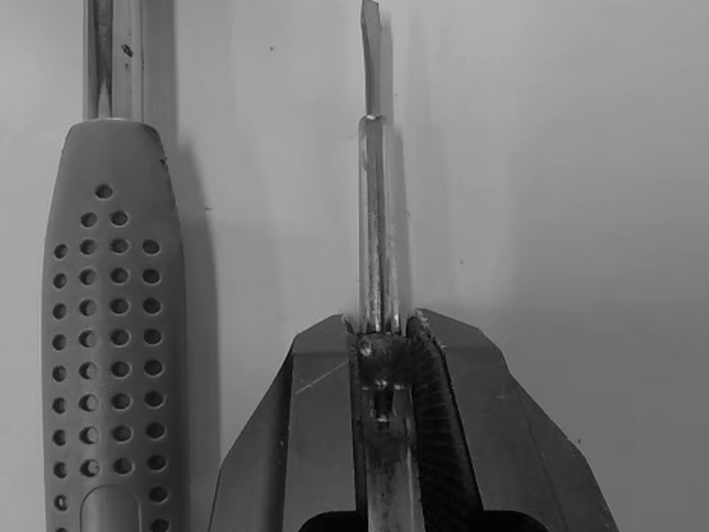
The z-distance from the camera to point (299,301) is 0.101 m.
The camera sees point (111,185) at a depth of 0.091 m.
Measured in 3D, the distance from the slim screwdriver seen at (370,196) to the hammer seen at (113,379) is 0.051 m.
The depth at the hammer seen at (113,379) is 0.086 m.
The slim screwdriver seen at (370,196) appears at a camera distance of 0.103 m.
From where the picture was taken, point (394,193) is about 0.103 m away.
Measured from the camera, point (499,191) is 0.104 m away.
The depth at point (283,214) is 0.102 m.
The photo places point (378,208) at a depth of 0.103 m.
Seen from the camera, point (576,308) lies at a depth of 0.101 m.
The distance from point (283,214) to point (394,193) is 0.019 m.
